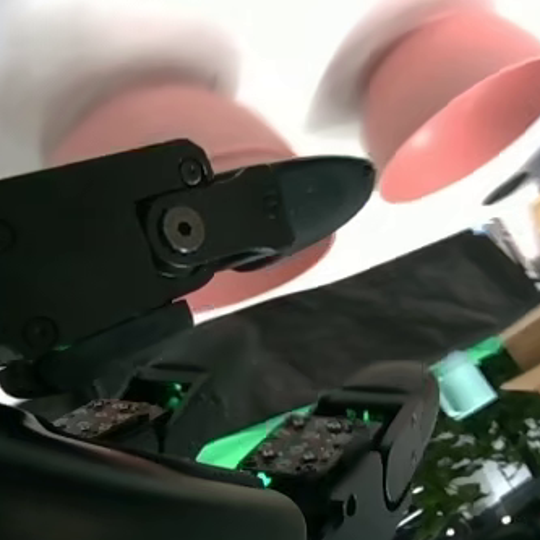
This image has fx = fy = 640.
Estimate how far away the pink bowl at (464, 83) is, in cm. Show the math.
Actual size ≈ 9.4 cm
Edge pixels: (368, 151), (535, 39)
Apparent size = √((535 − 368)² + (151 − 39)²) = 201 px
Depth = focal length × actual size / apparent size = 640 × 9.4 / 201 = 29.9 cm
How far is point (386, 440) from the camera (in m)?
0.129
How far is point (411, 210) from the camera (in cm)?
59.5
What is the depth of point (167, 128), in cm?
25.3
